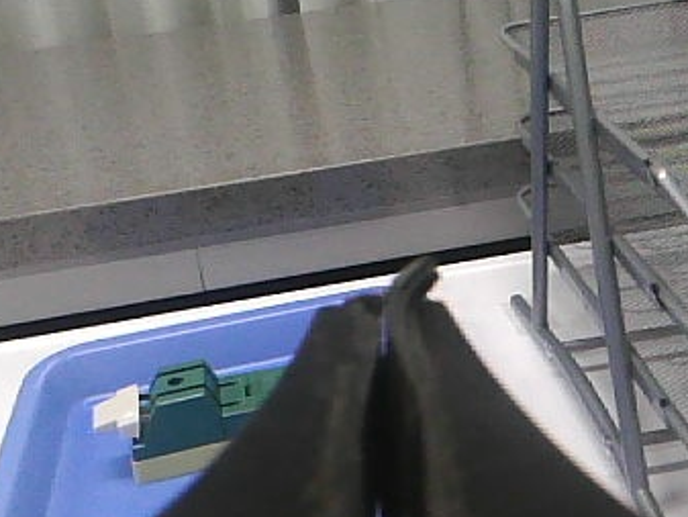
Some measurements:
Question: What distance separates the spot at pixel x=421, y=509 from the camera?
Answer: 84 mm or so.

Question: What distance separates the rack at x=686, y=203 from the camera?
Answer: 388 mm or so.

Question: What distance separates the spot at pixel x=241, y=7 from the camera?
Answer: 1266 mm or so.

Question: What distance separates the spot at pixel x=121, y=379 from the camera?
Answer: 668 mm or so.

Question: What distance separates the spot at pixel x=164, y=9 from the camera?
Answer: 1251 mm or so.

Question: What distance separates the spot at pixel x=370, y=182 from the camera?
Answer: 747 mm or so.

